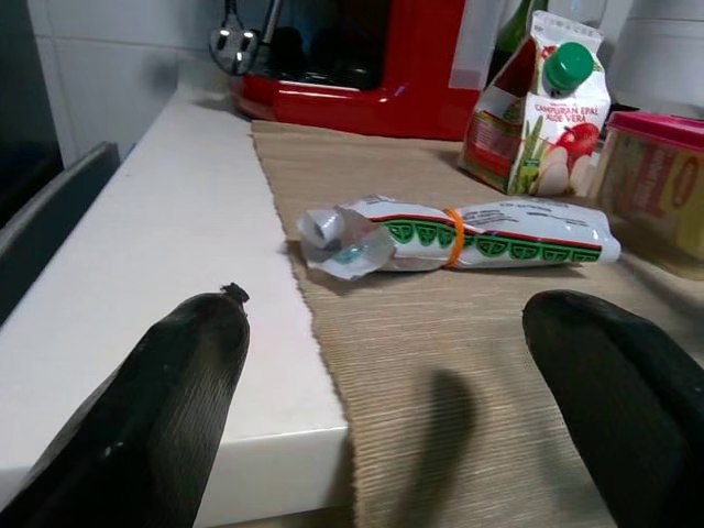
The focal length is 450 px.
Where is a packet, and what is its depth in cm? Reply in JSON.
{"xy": [372, 233], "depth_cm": 16.4}
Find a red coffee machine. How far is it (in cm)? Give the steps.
Position in the image: (397, 70)
Endpoints: (227, 69), (486, 69)
Apparent size = 486 − 227 = 259 px
True size ≈ 25.7 cm
Distance from the camera = focal length × true size / apparent size = 450 × 25.7 / 259 = 44.7 cm
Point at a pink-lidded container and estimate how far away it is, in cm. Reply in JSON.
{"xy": [651, 162], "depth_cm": 23.8}
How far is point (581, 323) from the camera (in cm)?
8.0
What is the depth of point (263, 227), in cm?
22.3
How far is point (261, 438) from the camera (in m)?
0.12
